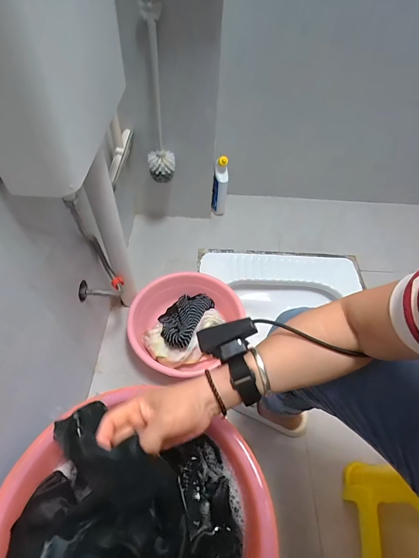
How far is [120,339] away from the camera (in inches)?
34.00

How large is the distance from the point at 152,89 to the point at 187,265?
52.5 centimetres

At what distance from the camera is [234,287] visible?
3.439 feet

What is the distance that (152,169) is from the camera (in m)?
0.927

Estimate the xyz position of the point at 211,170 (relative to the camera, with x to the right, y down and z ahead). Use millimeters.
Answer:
(9, -394, 1143)

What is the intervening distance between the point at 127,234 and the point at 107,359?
53.0 cm

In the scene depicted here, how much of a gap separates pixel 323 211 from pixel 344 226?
5.52 inches

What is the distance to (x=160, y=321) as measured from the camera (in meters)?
0.851

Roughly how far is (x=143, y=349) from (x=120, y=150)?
0.515 metres

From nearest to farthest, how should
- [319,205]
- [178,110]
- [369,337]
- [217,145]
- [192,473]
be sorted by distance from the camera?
[369,337]
[192,473]
[178,110]
[217,145]
[319,205]

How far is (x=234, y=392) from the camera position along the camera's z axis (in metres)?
0.353

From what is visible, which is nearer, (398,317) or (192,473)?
(398,317)

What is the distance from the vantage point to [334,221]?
1338 mm

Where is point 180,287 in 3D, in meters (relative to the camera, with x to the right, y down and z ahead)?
(-0.083, 0.026, 0.914)

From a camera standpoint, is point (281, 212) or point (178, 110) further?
point (281, 212)

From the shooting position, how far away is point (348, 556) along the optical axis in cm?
63.5

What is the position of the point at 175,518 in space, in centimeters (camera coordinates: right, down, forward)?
(-3.8, 27.0, 35.5)

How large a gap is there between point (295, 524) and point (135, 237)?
2.834 ft

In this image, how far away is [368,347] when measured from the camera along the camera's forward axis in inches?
13.49

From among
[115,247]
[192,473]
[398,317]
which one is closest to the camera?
[398,317]

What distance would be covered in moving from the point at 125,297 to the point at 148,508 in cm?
66.3

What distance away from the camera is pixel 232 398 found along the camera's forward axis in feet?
1.158

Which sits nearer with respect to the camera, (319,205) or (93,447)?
(93,447)
